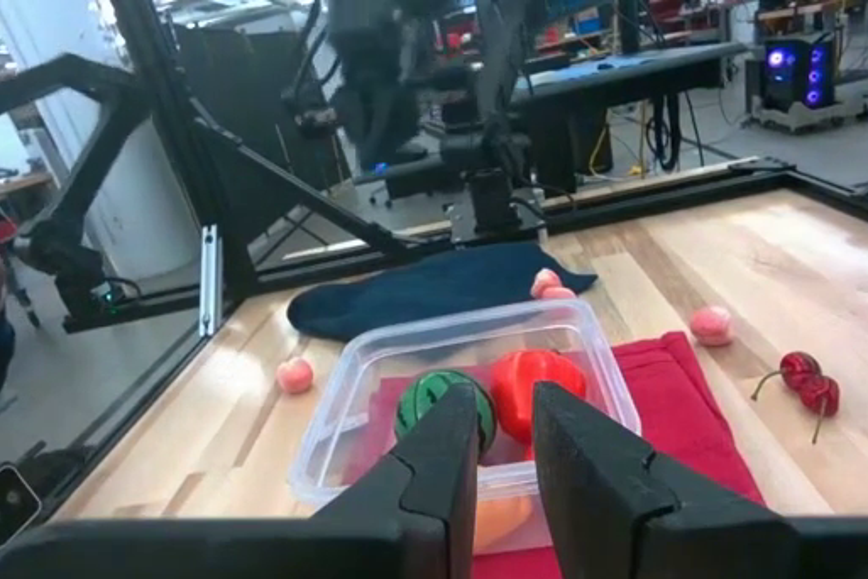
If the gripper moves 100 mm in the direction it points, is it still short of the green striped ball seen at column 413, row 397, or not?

yes

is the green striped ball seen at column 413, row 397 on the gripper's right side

no

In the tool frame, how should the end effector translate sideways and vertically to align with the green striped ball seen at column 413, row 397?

left 32 mm, down 108 mm

